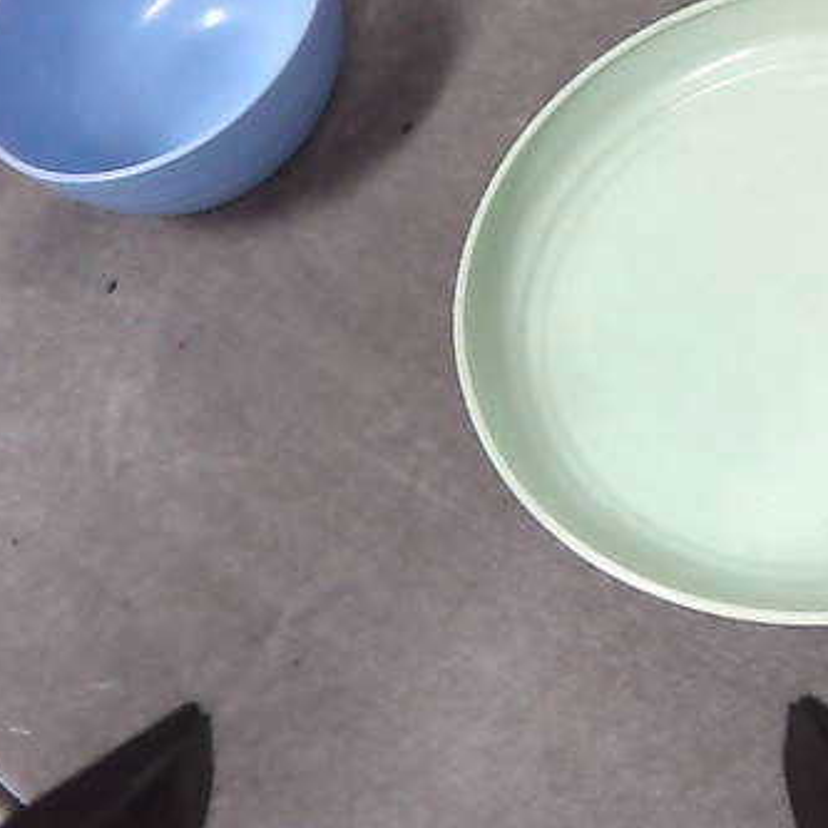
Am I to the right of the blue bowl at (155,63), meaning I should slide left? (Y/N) Y.
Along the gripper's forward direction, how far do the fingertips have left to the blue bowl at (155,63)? About 0.367 m.
